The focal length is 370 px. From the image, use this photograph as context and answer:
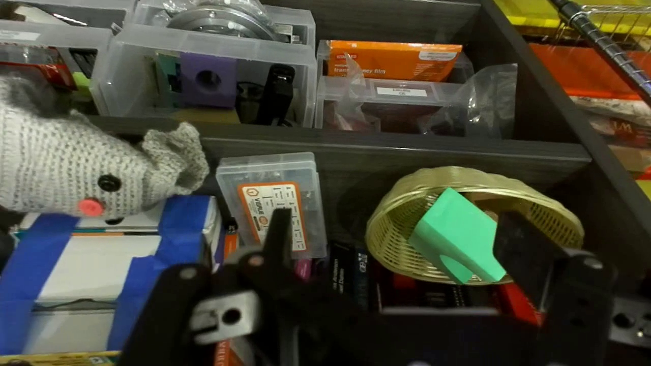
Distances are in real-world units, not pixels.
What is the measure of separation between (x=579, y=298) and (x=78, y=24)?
0.79 meters

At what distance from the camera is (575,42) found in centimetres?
73.6

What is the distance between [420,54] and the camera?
625 millimetres

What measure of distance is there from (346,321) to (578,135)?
1.446 feet

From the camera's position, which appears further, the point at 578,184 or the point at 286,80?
the point at 286,80

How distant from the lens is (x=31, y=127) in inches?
11.96

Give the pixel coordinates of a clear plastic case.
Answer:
[310, 203]

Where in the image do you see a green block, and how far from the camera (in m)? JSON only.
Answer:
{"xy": [457, 234], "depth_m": 0.298}

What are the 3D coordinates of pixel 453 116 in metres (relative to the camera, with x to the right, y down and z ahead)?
(0.192, -0.100, 0.559)

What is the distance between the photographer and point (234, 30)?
570 millimetres

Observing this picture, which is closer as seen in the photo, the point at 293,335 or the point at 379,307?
the point at 293,335

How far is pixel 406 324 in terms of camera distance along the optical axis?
89mm

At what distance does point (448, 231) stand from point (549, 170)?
18.4cm

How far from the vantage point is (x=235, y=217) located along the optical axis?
0.42 metres

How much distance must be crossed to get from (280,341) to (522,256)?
9.7cm

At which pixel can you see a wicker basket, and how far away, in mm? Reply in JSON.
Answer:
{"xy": [457, 178], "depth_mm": 352}

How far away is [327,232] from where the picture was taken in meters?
0.48

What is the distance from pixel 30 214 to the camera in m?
0.39

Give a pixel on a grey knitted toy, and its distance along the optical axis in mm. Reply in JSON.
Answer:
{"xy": [66, 168], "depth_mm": 308}

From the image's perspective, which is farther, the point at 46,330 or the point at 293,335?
the point at 46,330

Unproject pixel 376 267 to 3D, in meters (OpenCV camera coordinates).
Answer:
(0.069, 0.114, 0.506)
